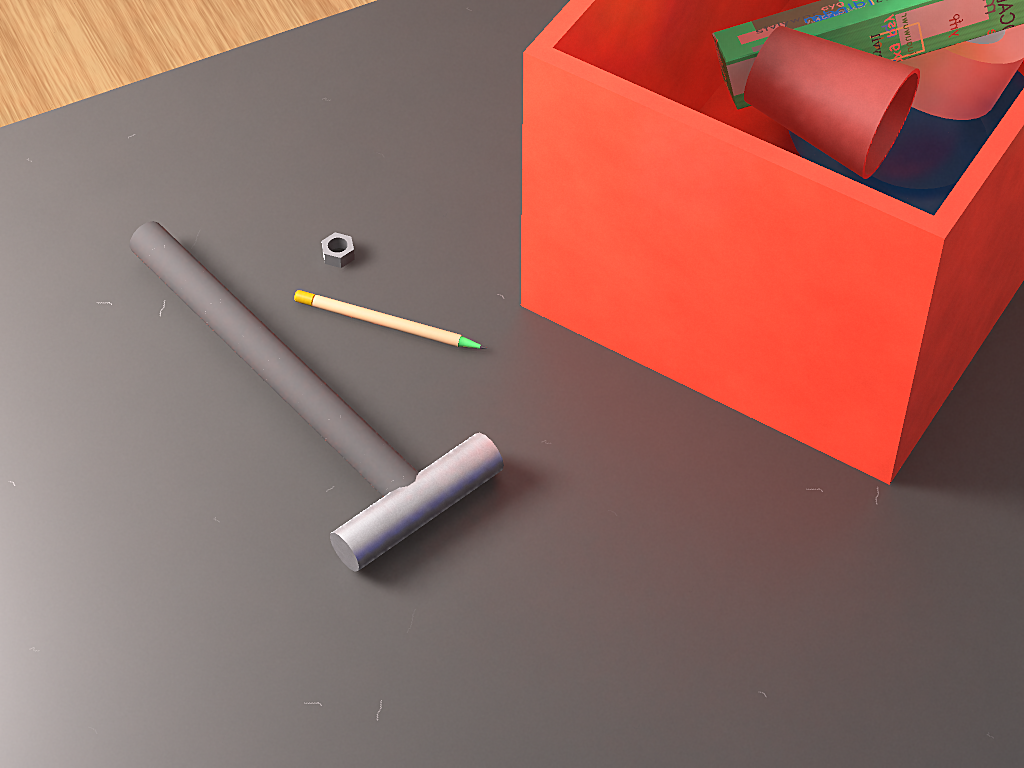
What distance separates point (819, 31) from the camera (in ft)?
4.752

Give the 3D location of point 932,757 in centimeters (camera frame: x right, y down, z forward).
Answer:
(23.1, 20.5, 129.0)

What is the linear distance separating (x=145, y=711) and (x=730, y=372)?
0.400m

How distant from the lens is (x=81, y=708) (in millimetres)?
1307

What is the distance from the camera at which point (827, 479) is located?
1.406 m

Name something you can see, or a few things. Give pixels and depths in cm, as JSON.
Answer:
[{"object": "nut", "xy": [340, 256], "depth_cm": 150.0}, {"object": "hammer", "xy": [325, 412], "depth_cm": 140.5}]

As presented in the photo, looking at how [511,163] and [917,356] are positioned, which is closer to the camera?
[917,356]

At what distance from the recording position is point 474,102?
5.250ft

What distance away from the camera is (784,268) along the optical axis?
132.0 centimetres

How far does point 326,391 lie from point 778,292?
11.02 inches

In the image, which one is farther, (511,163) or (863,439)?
(511,163)

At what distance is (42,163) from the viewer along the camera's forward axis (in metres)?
1.563

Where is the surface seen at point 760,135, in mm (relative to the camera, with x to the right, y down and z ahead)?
(167, -167, 1578)

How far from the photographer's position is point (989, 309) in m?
1.441

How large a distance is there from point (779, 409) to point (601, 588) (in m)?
0.160

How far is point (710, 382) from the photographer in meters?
1.433

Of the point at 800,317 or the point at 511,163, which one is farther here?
the point at 511,163

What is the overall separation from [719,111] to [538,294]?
21.6cm
